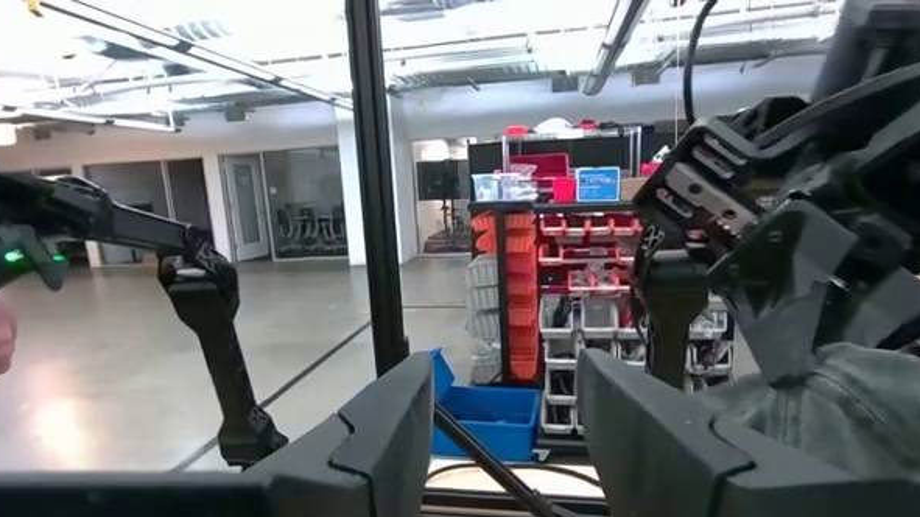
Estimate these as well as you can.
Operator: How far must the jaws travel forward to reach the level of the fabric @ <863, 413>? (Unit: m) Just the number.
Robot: 0.048
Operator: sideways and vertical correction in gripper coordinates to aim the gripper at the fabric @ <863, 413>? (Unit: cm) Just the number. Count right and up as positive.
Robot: 12.8, -4.5
